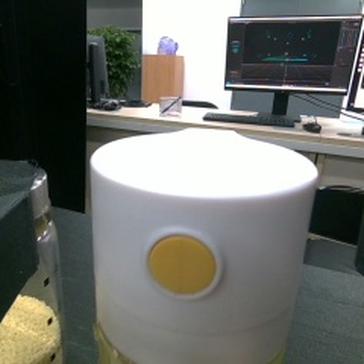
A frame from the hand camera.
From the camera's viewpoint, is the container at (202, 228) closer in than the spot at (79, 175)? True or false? true
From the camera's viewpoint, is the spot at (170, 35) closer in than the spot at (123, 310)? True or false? false
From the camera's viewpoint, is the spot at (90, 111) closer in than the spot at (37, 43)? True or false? false
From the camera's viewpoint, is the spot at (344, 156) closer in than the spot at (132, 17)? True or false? true
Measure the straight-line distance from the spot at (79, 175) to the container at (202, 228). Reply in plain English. Straight-line distance, the spot at (79, 175) to the container at (202, 228): 140 centimeters.
